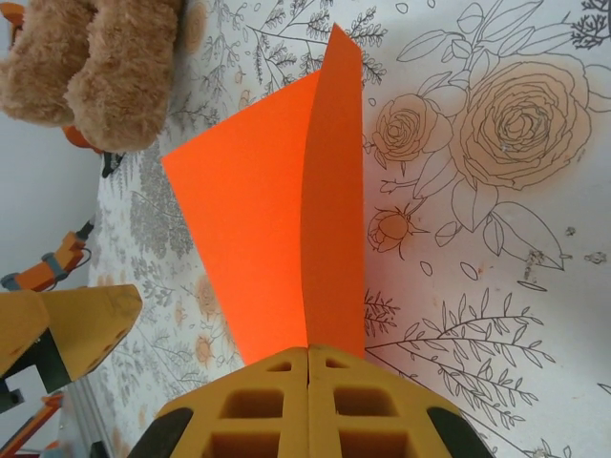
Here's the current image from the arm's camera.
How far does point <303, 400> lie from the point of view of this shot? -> approximately 6.6cm
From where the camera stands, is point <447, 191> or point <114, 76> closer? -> point <447, 191>
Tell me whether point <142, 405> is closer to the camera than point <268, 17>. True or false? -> false
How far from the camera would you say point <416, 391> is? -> approximately 6.9cm
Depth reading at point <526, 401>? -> approximately 11.0cm
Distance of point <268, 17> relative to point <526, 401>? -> approximately 22.0cm
